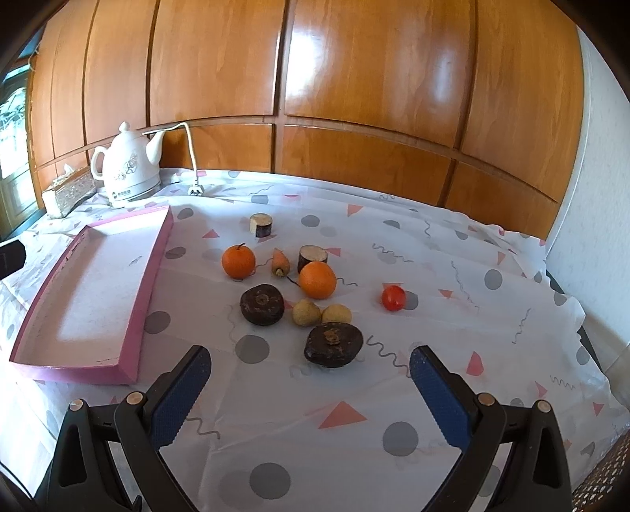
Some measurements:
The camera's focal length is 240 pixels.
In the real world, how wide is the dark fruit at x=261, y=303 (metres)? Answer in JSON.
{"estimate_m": 0.041}
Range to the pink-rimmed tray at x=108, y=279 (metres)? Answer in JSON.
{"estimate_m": 0.234}
